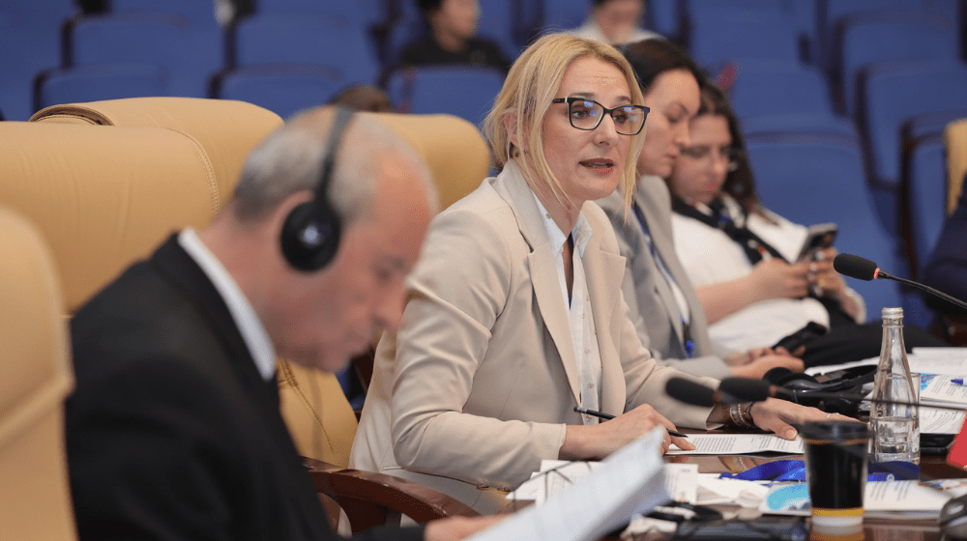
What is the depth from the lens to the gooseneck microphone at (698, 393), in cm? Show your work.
Edges: (669, 379), (738, 404)
True size across the view: about 10.4 cm
Size in pixels = sqrt((738 - 669)^2 + (404 - 379)^2) = 73 px
Focal length: about 1920 px
Depth = focal length * true size / size in pixels = 1920 * 10.4 / 73 = 273.5 cm
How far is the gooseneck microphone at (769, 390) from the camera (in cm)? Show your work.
Edges: (729, 395), (963, 404)
True size across the view: about 30.5 cm
Size in pixels = sqrt((963 - 729)^2 + (404 - 395)^2) = 234 px
Depth = focal length * true size / size in pixels = 1920 * 30.5 / 234 = 250.3 cm
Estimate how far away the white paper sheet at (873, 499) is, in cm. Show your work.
Edges: (763, 499), (966, 493)
True size across the view: about 26.2 cm
Size in pixels = sqrt((966 - 763)^2 + (499 - 493)^2) = 203 px
Depth = focal length * true size / size in pixels = 1920 * 26.2 / 203 = 247.8 cm
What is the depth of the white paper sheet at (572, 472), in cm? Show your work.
Edges: (508, 494), (696, 494)
True size across the view: about 25.7 cm
Size in pixels = 696 - 508 = 188 px
Depth = focal length * true size / size in pixels = 1920 * 25.7 / 188 = 262.5 cm
